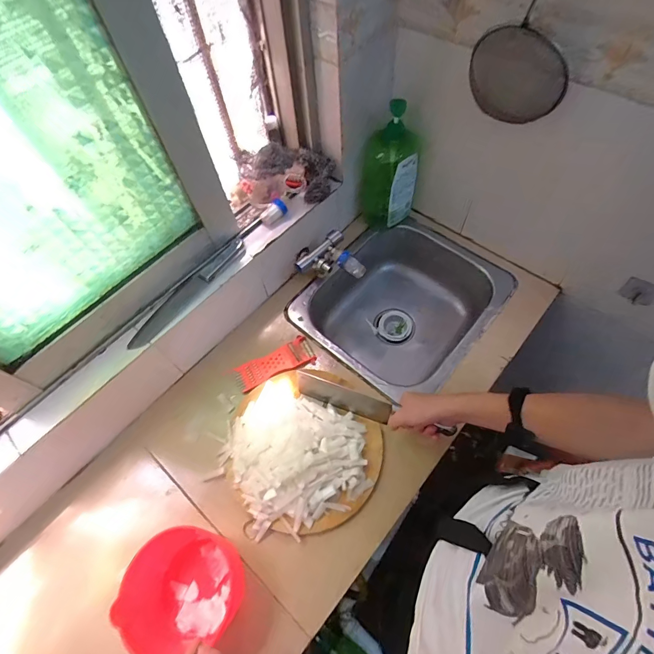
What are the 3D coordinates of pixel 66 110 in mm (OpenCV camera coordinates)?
(-308, -255, 443)

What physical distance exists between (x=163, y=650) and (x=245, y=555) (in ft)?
0.511

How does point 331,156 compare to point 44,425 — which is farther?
point 331,156

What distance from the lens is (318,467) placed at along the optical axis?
63.8 cm

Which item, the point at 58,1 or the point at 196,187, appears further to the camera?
the point at 196,187

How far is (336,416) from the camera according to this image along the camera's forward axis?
2.291 ft

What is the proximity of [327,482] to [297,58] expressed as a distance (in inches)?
29.20

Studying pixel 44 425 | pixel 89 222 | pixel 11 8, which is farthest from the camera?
pixel 44 425

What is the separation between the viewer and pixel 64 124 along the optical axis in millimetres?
451

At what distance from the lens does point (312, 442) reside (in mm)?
657

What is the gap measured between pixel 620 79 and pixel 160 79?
62.9 centimetres

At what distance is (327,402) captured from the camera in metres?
0.726

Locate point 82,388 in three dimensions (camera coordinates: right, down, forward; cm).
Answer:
(-41.8, 10.5, 64.1)

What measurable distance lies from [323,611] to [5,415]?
0.602 metres

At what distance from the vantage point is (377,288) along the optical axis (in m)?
0.991

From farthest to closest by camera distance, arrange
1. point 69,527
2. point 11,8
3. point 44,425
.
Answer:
point 69,527
point 44,425
point 11,8

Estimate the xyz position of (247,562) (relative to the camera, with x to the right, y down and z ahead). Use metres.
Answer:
(-0.133, 0.390, 0.623)

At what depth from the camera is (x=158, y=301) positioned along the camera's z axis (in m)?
0.695

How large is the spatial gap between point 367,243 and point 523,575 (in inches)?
30.42

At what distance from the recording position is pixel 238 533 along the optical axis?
0.641 m

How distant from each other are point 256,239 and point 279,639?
27.03 inches

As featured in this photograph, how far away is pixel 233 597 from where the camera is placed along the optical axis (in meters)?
0.593
